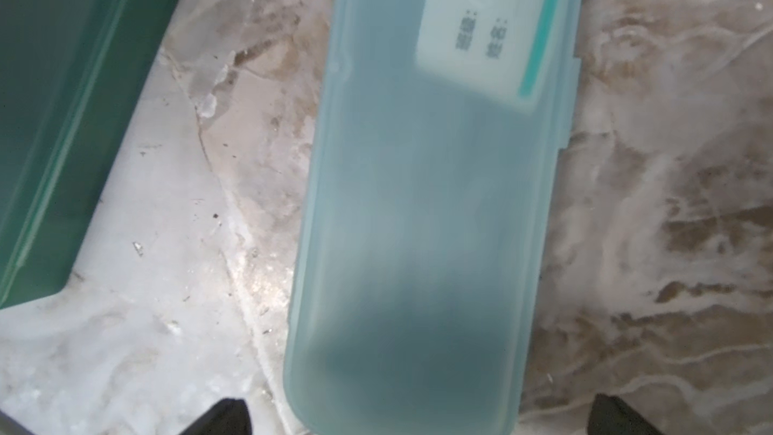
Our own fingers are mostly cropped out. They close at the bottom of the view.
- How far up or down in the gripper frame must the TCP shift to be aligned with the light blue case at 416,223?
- 3.4 cm up
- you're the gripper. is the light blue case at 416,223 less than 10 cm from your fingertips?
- yes
